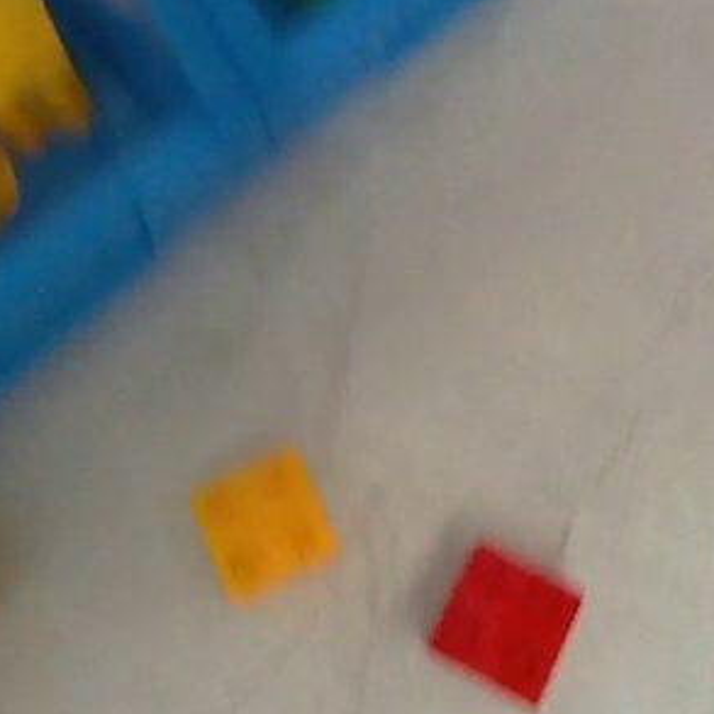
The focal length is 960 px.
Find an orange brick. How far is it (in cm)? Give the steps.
Position in the image: (259, 522)
Edges: (207, 550), (320, 497)
Span in pixels = √((320 − 207)² + (550 − 497)²) = 125 px
Actual span ≈ 3.3 cm
Depth = focal length × actual span ÷ span in pixels = 960 × 3.3 ÷ 125 = 25.3 cm
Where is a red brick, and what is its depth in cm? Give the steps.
Position in the image: (503, 622)
Edges: (478, 678), (534, 567)
Span in pixels = √((534 − 478)² + (678 − 567)²) = 124 px
Actual span ≈ 3.1 cm
Depth = focal length × actual span ÷ span in pixels = 960 × 3.1 ÷ 124 = 24.0 cm
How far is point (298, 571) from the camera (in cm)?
25.2
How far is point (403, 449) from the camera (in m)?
0.282
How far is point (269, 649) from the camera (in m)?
0.260
